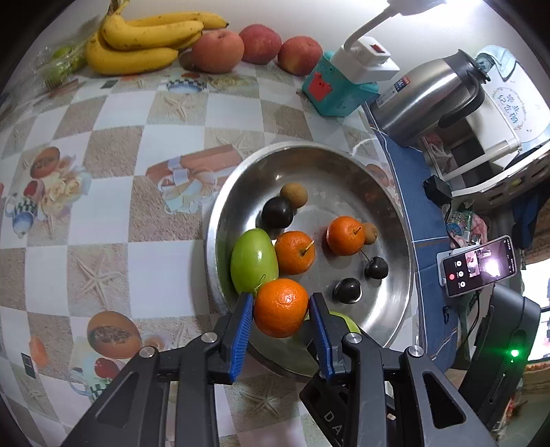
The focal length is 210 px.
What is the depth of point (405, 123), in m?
0.32
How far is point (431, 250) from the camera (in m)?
0.32
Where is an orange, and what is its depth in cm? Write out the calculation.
Position in the image: (281, 301)
Edges: (270, 336), (289, 279)
Size in the image = √((289 - 270)² + (336 - 279)²) = 60 px
True size ≈ 3.5 cm
Depth = focal length × true size / size in the image = 210 × 3.5 / 60 = 12.2 cm
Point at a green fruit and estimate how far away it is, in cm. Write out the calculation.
Position in the image: (254, 266)
Edges: (230, 266), (276, 258)
Size in the image = √((276 - 230)² + (266 - 258)²) = 47 px
True size ≈ 3.5 cm
Depth = focal length × true size / size in the image = 210 × 3.5 / 47 = 15.6 cm
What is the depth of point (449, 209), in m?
0.39
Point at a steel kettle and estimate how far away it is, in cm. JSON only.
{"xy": [404, 115], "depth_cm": 30.5}
